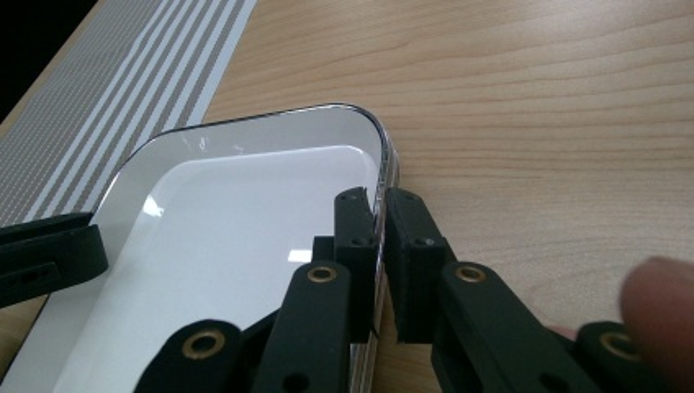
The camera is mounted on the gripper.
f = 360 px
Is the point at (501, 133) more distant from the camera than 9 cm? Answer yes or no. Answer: yes
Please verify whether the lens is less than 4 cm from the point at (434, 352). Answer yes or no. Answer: no
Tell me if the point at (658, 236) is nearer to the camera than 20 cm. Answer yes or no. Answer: yes
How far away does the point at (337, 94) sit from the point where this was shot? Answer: 19.2 cm
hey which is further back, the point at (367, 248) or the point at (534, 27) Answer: the point at (534, 27)
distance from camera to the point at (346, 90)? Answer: 19.1 cm
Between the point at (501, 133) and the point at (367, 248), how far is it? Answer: 9.6 cm
